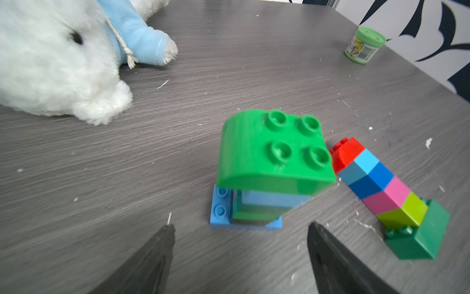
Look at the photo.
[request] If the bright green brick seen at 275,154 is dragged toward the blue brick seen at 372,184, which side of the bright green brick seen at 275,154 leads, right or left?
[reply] Right.
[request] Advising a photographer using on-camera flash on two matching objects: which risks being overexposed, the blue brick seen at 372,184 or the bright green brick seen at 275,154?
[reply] The bright green brick.
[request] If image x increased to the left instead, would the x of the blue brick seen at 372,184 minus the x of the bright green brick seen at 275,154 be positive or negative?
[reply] Negative.
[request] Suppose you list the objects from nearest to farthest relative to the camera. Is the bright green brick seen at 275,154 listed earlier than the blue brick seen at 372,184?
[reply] Yes.
